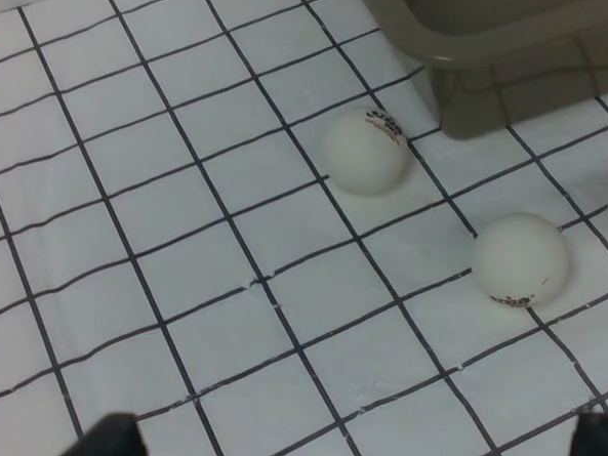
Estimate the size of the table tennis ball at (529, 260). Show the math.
Physical size ~ 4.0 cm
Edge pixels: (473, 260), (570, 260)
Size in pixels = 570 - 473 = 97 px
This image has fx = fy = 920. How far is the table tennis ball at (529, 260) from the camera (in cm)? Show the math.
Depth = focal length * physical size / size in pixels = 920 * 4.0 / 97 = 37.9 cm
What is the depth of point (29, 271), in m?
0.43
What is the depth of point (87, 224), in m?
0.44
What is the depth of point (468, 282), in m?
0.41
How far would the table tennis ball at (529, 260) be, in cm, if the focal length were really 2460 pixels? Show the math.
Depth = focal length * physical size / size in pixels = 2460 * 4.0 / 97 = 101.4 cm
